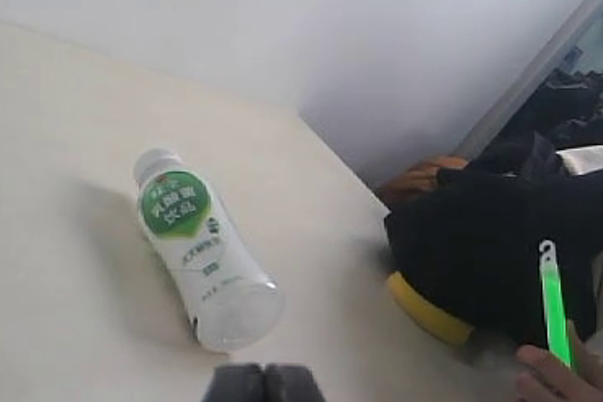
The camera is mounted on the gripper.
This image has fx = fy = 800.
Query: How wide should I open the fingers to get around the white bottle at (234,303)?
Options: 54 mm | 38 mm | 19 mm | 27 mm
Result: 54 mm
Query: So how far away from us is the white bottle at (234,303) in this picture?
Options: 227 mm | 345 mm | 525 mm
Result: 525 mm
